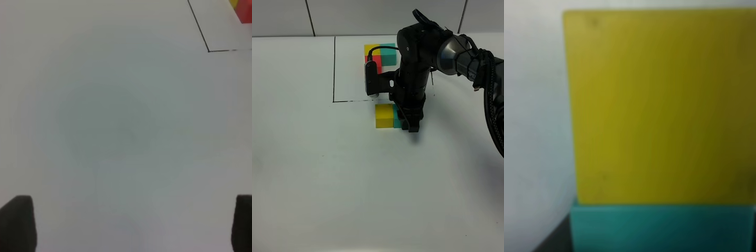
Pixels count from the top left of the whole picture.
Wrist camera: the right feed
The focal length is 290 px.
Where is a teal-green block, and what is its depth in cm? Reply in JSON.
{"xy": [662, 234], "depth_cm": 8.0}
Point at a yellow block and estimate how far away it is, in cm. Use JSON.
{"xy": [671, 106], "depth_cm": 7.3}
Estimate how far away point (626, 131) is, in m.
0.07
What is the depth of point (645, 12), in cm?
6.8
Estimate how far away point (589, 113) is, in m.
0.07
